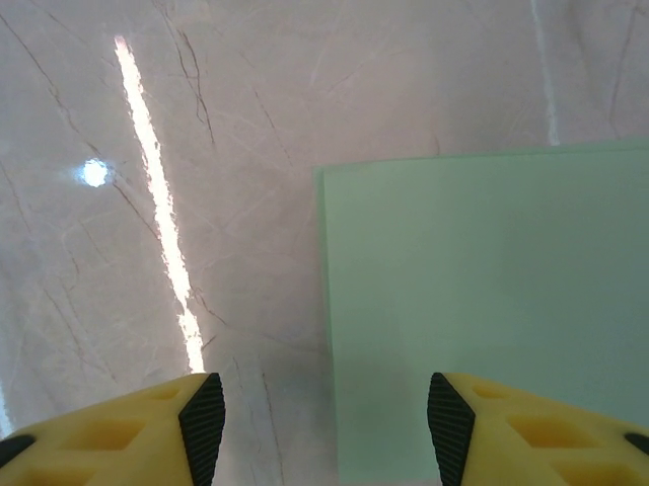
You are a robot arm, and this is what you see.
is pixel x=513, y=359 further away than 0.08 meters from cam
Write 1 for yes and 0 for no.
1
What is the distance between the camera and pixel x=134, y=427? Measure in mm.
I'd say 68 millimeters.
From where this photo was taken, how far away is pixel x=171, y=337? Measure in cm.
That's 11.9 centimeters.
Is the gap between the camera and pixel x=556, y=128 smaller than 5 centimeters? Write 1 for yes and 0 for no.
0
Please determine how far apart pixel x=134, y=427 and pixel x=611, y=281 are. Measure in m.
I'd say 0.129 meters.
